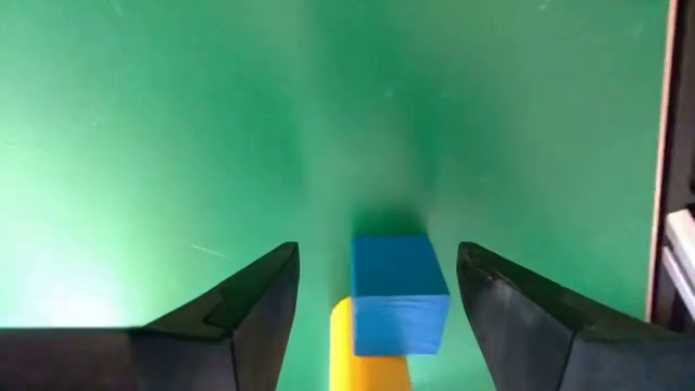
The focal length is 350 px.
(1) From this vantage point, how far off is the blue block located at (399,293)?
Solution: ~107 millimeters
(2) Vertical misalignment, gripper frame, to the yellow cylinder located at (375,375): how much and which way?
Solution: Down: 39 millimeters
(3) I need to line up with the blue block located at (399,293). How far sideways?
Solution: Right: 5 millimeters
